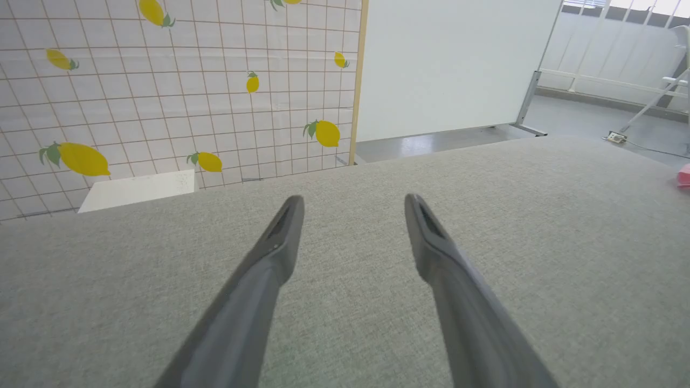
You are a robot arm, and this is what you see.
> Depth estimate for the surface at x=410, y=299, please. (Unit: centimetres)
Approx. 14.7 cm
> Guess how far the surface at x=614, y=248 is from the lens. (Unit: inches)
Approx. 7.6 in
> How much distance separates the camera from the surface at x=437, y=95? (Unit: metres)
Approx. 1.143 m
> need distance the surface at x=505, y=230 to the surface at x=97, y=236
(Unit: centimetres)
Approx. 30.4 cm
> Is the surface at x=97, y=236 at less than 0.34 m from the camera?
Yes
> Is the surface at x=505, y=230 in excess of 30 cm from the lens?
No
